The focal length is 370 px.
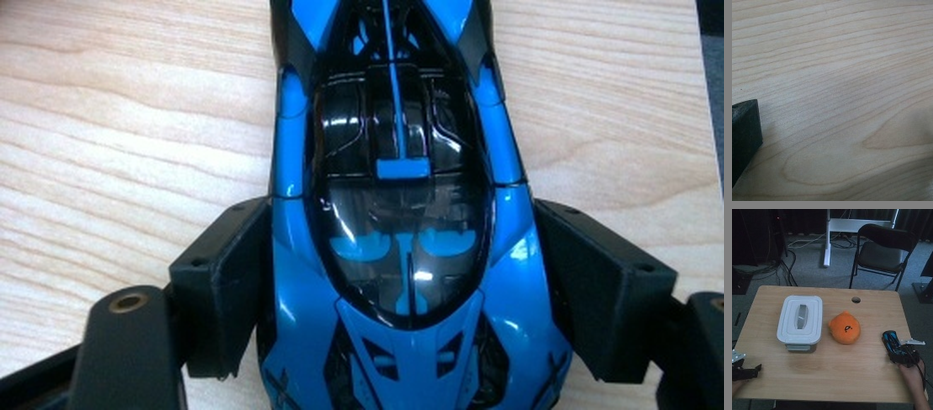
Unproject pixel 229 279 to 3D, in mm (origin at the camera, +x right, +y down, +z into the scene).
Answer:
(-23, 13, 65)

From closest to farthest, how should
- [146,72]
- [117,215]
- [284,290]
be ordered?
1. [284,290]
2. [117,215]
3. [146,72]

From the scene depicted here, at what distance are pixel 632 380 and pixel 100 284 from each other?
0.132 meters

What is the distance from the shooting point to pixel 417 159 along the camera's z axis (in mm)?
80

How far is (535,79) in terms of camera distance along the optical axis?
130mm

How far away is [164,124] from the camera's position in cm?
12.8

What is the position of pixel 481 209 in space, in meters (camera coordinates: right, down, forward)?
(0.025, 0.001, 0.078)

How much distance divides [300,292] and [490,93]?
6.0 cm

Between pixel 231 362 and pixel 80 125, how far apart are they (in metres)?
0.113

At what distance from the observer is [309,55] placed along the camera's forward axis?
85mm

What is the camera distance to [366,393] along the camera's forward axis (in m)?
0.070

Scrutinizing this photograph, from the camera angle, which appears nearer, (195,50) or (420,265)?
(420,265)

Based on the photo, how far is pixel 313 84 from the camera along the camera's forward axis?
85mm

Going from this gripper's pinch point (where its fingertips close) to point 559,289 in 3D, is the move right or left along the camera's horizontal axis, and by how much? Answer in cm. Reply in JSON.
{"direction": "right", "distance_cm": 3.2}

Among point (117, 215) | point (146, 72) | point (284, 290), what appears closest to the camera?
point (284, 290)

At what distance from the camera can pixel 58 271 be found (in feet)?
0.360

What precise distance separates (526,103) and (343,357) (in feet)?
0.341

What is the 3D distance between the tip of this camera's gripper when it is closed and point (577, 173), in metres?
0.062

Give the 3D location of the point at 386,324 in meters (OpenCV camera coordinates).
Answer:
(0.005, 0.023, 0.072)

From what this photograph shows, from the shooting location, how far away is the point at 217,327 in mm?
63

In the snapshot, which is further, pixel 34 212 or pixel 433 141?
pixel 34 212

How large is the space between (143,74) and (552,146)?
0.147m

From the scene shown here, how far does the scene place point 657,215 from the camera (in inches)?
4.34

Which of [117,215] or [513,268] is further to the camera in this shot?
[117,215]

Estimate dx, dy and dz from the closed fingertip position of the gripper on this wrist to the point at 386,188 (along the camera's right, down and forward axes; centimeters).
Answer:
(-0.3, -1.0, -3.3)

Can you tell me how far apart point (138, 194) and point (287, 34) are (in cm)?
7.3

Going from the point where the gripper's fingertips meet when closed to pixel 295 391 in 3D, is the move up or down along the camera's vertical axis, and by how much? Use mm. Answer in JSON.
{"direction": "down", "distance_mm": 29}
